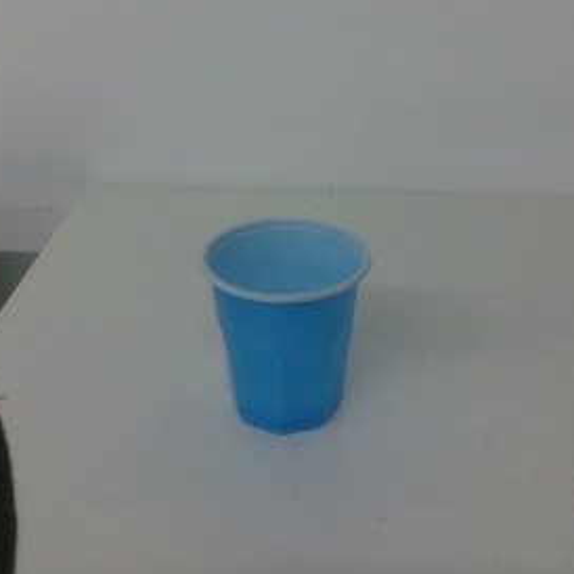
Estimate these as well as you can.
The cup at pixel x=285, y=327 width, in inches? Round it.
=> Looks like 2 inches.
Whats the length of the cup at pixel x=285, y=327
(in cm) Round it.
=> That's around 9 centimeters.
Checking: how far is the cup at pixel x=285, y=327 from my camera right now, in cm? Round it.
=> Roughly 37 centimeters from the viewpoint.
